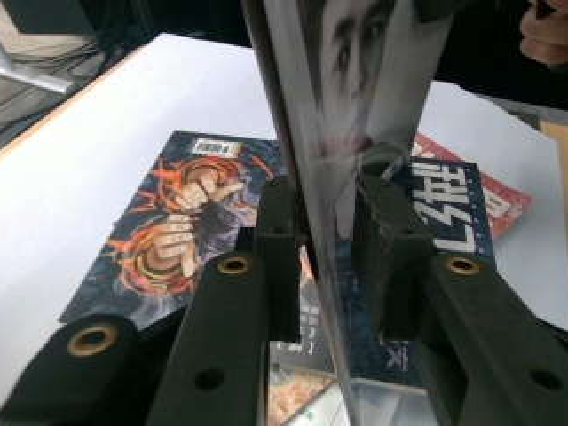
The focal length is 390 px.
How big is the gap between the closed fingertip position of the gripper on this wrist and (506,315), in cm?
5.7

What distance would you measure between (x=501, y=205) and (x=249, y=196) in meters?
0.192

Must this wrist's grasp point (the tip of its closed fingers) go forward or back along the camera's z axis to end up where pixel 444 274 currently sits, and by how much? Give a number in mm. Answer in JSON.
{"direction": "back", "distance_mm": 39}

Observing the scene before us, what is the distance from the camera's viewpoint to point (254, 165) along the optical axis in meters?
0.313

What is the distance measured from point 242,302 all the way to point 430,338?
4.1cm

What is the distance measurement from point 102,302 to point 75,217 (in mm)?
121

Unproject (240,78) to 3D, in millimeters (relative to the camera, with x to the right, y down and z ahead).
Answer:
(-51, -158, 457)

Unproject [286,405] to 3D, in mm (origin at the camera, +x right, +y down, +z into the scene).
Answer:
(2, 102, 203)

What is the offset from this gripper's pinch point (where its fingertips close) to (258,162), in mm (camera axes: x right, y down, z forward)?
(-35, -43, 205)

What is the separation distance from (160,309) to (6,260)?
0.157 meters

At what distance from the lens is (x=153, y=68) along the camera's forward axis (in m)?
0.481

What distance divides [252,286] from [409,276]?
0.035 metres

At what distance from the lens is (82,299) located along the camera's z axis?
0.793 ft

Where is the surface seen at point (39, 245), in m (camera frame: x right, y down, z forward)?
(-0.192, 0.026, 0.311)

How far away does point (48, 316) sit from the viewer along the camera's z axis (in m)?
0.271

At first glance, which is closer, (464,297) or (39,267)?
(464,297)

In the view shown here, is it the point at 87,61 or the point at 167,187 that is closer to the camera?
the point at 167,187

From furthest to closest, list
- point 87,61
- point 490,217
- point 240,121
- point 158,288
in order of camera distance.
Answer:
point 87,61 > point 240,121 > point 490,217 > point 158,288

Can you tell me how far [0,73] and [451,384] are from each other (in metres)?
2.224

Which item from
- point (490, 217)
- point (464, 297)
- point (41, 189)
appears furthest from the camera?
point (41, 189)

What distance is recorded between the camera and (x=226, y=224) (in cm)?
27.5

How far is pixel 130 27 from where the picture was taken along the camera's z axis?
1668mm

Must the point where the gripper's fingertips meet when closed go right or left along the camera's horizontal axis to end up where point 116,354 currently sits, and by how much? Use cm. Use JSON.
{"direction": "left", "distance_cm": 3.9}

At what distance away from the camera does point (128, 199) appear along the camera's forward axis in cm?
33.8

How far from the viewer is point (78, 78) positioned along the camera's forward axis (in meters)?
1.738

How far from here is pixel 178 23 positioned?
157.4 cm

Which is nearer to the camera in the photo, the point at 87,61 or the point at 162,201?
the point at 162,201
